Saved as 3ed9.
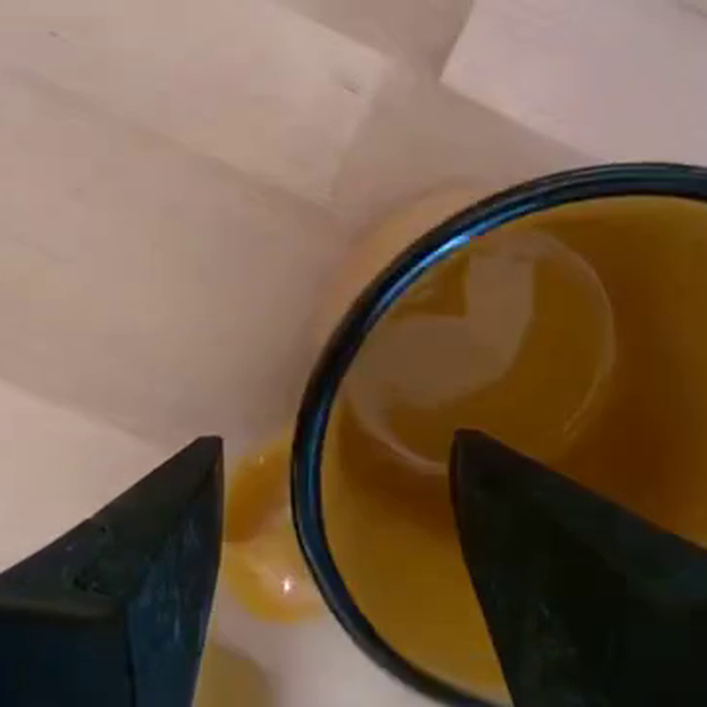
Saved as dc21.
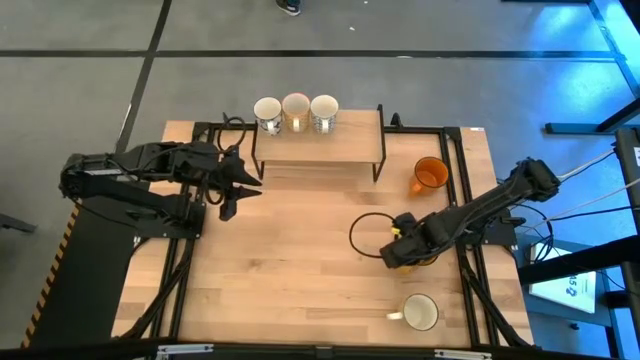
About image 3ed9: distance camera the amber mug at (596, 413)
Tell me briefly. That's 18.9 cm.
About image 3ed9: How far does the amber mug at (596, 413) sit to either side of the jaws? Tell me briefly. Maybe 8.4 cm to the right.
